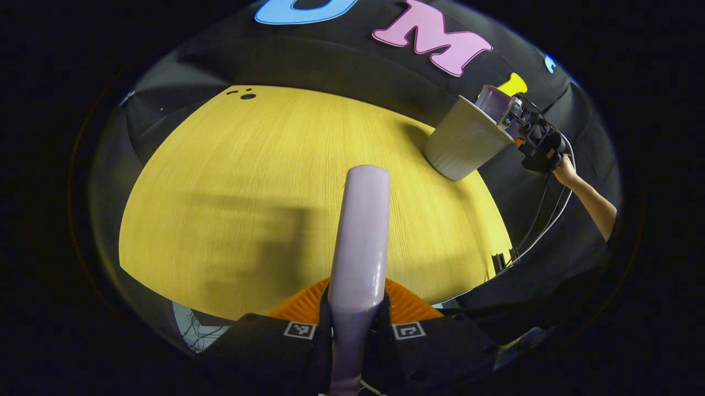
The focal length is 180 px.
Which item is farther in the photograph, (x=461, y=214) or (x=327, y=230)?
(x=461, y=214)

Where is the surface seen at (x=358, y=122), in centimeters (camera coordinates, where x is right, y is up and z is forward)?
(1.7, 25.0, 44.2)

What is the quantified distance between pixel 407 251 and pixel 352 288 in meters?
0.212

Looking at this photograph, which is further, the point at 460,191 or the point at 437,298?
the point at 460,191

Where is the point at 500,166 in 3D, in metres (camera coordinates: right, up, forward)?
(0.744, 0.205, 0.631)

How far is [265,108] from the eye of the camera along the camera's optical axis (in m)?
0.358

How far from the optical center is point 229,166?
0.248m

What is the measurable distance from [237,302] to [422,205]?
0.386 meters

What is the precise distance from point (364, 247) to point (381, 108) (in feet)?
2.153

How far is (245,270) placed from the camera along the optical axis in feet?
0.597

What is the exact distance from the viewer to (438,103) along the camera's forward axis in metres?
0.554

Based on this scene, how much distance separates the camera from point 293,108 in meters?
0.391

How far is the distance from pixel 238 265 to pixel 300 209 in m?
0.131

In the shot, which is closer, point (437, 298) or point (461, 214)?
point (437, 298)

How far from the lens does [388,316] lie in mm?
77

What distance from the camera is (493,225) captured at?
0.460 m

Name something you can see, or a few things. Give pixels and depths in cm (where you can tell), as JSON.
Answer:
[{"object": "small broom", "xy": [361, 236], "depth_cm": 11.2}, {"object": "dustpan", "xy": [493, 102]}, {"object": "garbage bin", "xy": [462, 140], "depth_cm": 35.4}]

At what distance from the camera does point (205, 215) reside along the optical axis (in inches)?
7.60
